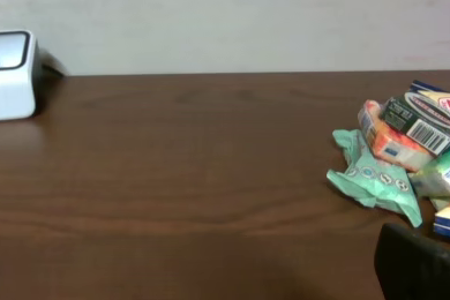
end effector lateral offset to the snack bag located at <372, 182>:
17.5 cm right
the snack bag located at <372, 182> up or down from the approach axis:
down
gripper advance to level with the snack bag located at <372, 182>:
21.3 cm
